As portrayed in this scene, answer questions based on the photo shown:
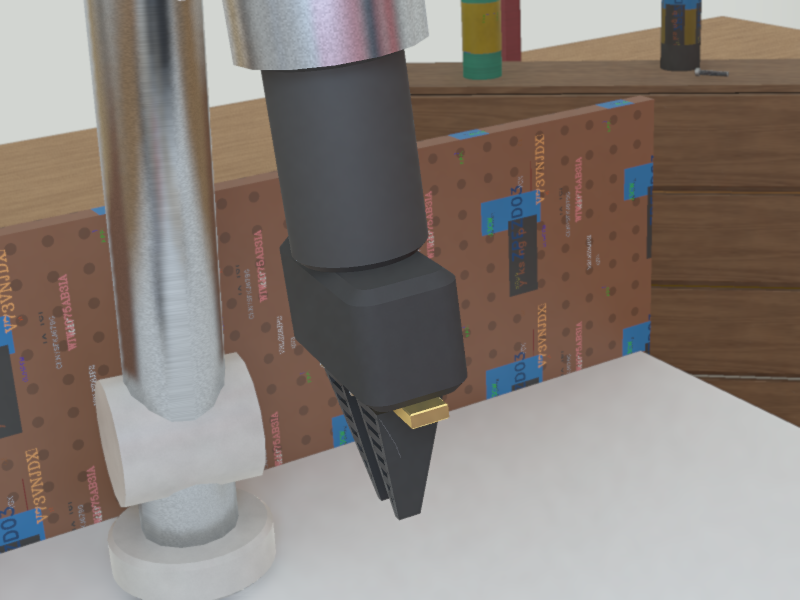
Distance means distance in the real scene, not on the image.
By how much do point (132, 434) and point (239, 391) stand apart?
8.2cm

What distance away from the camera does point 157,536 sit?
102.0 centimetres

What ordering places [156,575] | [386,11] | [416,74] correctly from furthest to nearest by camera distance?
[416,74], [156,575], [386,11]

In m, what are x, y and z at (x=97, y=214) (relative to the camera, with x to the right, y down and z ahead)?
(-0.228, -0.064, 1.052)

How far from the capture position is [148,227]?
0.900 meters

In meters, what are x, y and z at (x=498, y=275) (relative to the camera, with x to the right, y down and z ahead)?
(0.089, -0.022, 1.267)

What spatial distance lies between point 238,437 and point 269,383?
18.4 centimetres

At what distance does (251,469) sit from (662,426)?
0.407 meters

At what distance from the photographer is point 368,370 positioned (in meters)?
0.502

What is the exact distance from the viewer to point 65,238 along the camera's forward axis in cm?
104.1

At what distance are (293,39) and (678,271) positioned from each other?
1.700m

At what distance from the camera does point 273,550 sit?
1.051 m

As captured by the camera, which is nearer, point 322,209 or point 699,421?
point 322,209

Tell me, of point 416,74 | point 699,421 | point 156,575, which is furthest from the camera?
point 416,74

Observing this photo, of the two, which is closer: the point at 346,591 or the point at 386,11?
the point at 386,11

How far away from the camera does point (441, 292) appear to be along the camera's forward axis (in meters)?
0.501

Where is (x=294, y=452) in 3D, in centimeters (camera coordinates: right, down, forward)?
(-9.1, 13.2, 120.6)

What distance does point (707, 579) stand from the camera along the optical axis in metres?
1.007

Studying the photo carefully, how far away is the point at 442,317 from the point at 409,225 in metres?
0.038

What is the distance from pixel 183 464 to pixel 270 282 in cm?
21.4

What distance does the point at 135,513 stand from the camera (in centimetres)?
106.7

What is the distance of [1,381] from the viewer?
1.048 m

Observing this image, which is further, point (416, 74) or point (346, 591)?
point (416, 74)
